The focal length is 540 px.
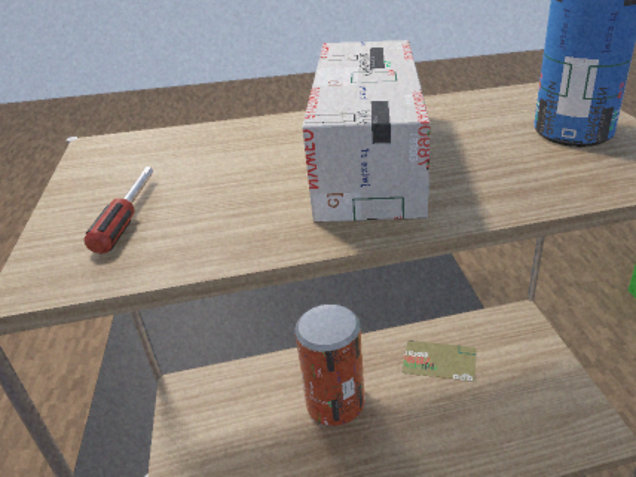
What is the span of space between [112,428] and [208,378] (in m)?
0.465

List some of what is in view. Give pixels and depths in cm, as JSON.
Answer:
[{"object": "card", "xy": [440, 360], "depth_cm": 65.2}, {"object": "can", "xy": [332, 364], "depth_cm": 53.7}, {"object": "screwdriver", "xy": [115, 219], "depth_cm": 35.7}, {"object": "box", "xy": [367, 134], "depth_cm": 32.1}]

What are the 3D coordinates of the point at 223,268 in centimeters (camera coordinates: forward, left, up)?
(32.7, 5.5, -1.7)

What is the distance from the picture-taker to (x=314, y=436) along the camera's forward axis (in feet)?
1.928

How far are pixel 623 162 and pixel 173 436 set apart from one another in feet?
1.706

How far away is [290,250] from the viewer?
0.336 m

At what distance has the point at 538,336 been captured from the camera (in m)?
0.666

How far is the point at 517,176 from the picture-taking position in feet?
1.270

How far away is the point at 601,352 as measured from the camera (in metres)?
1.917

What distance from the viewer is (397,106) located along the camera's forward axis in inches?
13.27

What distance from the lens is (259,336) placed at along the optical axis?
1186 millimetres

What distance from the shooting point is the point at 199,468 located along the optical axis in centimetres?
57.3

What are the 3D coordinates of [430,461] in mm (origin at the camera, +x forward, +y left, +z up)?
(546, -114, -226)
